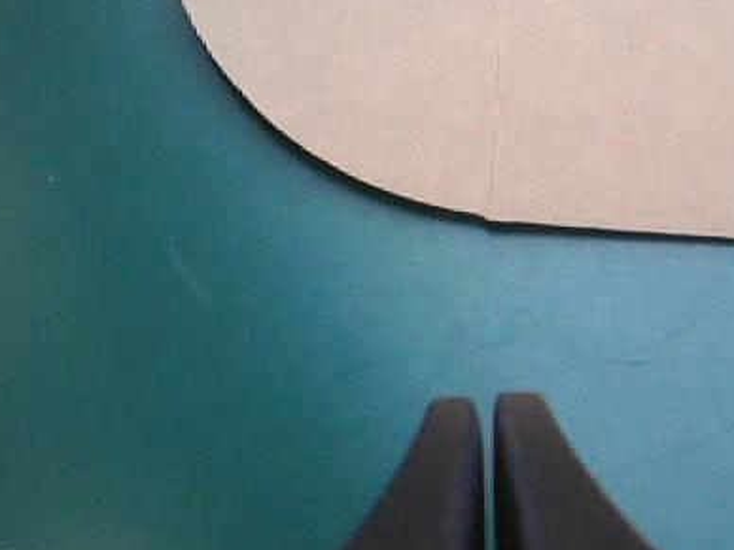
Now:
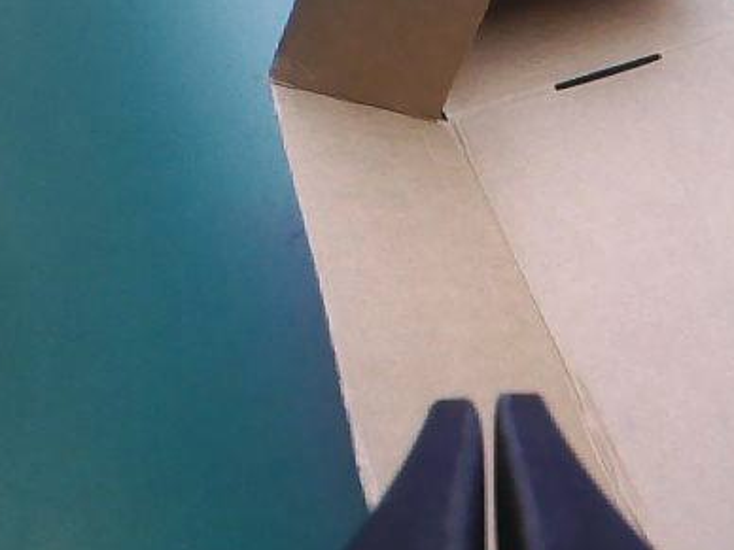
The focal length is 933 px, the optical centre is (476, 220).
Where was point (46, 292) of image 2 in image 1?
out of view
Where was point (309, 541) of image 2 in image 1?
[67, 33]
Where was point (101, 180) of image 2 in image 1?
out of view
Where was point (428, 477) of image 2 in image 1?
on the gripper
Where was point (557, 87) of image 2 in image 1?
out of view
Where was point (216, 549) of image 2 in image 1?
out of view
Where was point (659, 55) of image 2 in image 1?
out of view
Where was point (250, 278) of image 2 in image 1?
out of view
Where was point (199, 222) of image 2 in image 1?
out of view
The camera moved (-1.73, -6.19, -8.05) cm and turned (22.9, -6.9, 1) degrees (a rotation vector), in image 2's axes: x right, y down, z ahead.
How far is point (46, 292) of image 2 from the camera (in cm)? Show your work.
Same point in image 1: out of view, so can't triangulate
Estimated depth ≈ 44.2 cm
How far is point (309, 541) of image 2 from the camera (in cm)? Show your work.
Same point in image 1: (67, 33)
Lens distortion: small
Without the rotation = (67, 33) rotated by (-22.9, 6.9, -1) degrees = (195, 417)
Shift in y = 417 − 541 = -124 px
Pixels from centre = 417 − 220 = 197 px
Depth = (focal length × move down − pixels from centre × move ahead) ÷ shift = (933 × (-6.19) − 197 × (-8.05)) ÷ (-124) = (-5775.27 − (-1585.85)) ÷ (-124) = -4189.42 ÷ (-124) = 33.8 cm
